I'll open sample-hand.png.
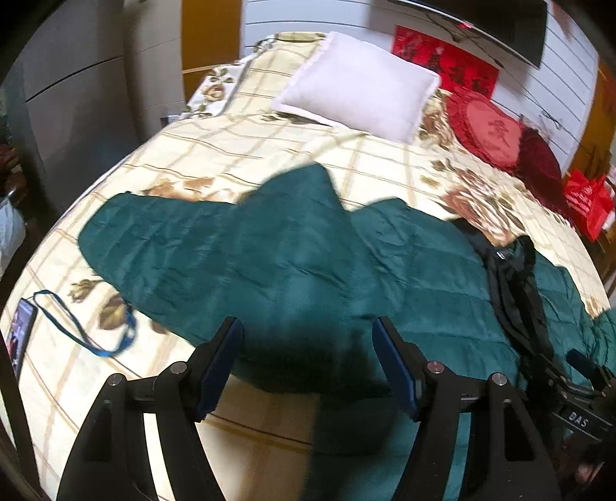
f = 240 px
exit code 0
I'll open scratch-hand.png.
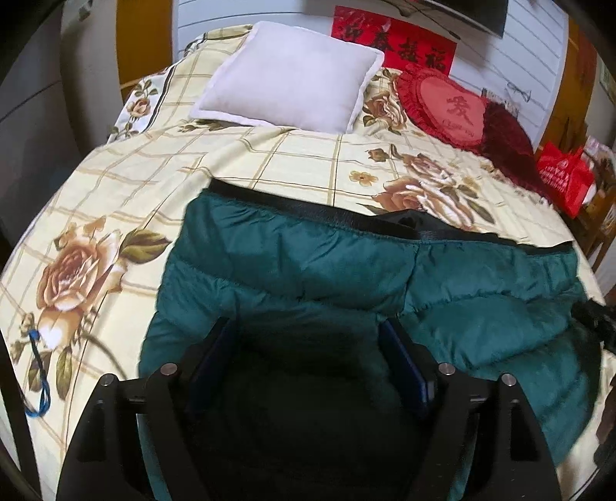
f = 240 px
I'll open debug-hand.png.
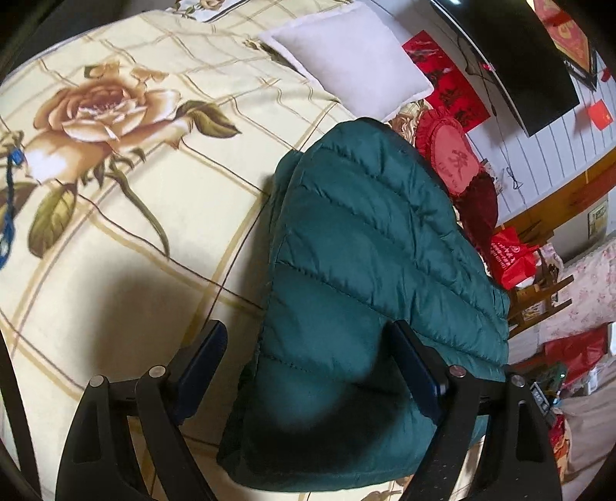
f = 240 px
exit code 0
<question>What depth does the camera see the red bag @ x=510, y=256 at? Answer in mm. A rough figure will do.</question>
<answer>989 mm</answer>
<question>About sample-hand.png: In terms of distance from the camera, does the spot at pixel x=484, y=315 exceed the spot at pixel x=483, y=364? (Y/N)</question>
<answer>Y</answer>
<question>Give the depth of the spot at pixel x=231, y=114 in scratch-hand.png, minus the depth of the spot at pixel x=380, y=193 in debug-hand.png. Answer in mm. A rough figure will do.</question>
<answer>322 mm</answer>
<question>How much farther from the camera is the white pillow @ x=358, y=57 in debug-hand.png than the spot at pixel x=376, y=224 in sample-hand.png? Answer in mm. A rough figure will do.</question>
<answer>181 mm</answer>
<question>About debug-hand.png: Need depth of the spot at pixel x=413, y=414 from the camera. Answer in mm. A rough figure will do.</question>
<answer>92 mm</answer>
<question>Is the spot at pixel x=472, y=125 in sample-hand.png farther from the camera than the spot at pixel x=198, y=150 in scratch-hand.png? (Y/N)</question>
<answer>Y</answer>
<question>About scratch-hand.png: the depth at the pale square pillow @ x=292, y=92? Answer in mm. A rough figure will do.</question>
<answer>442 mm</answer>
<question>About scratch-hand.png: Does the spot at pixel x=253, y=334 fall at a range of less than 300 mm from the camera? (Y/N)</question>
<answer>Y</answer>
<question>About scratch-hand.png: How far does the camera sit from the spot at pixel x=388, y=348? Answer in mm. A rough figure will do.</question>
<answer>97 mm</answer>
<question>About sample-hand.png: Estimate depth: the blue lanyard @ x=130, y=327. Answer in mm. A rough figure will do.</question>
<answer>176 mm</answer>
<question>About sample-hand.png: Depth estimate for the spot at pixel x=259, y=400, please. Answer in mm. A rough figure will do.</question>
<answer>157 mm</answer>
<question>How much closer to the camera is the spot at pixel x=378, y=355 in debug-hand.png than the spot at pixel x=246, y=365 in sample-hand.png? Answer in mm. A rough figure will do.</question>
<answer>23 mm</answer>
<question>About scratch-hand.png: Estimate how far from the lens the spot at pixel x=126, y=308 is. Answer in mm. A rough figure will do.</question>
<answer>176 mm</answer>
